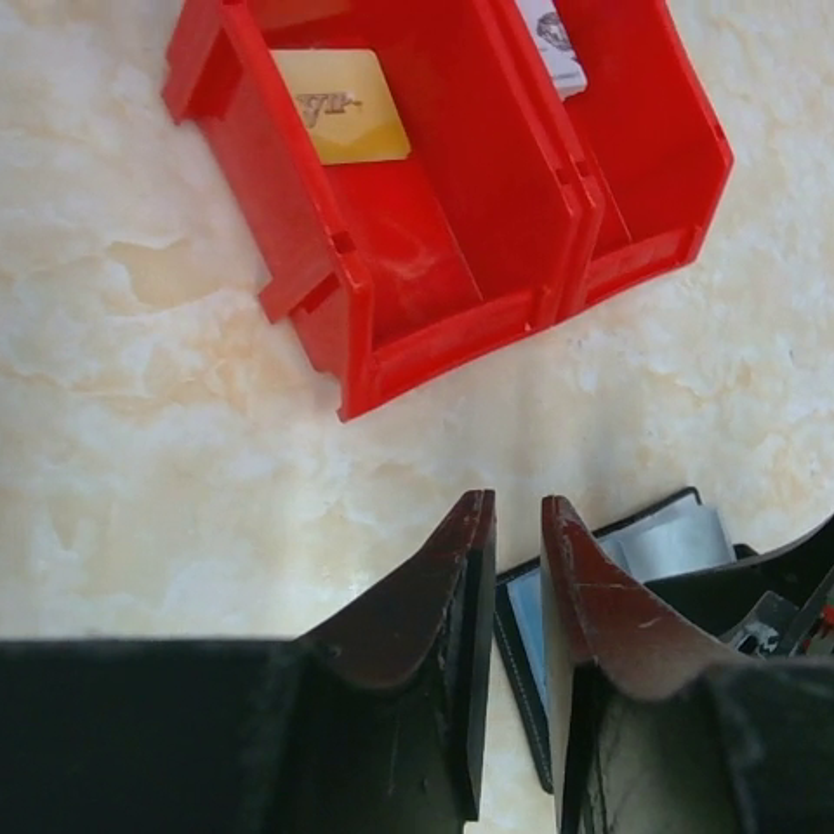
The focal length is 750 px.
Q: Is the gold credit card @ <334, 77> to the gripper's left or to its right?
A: Left
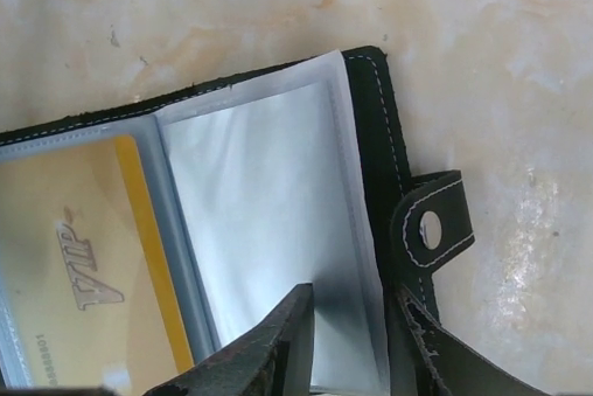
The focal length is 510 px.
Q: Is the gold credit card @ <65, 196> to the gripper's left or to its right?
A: Left
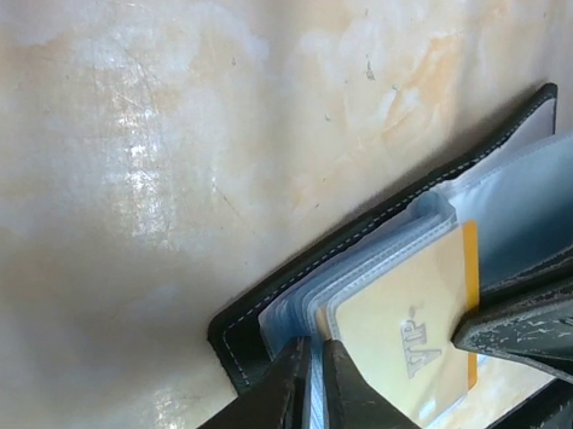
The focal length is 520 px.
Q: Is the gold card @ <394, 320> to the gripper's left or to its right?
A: Right
